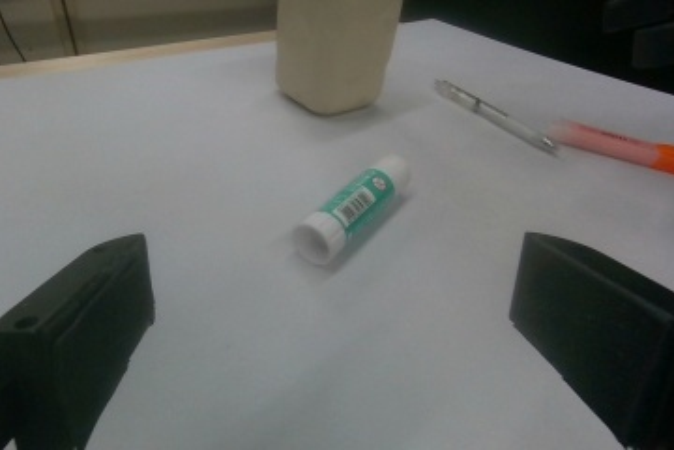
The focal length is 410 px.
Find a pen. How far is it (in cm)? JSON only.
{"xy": [448, 89], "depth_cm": 40.7}
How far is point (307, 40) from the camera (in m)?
0.317
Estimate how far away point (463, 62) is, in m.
0.502
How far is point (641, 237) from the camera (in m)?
0.259
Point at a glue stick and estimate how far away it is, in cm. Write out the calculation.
Pixel: (356, 205)
Edge pixels: (338, 192), (366, 223)
Span in pixels = sqrt((366 - 338)^2 + (223 - 192)^2) = 42 px
Real span: about 2.3 cm
Depth = focal length * real span / span in pixels = 410 * 2.3 / 42 = 22.5 cm
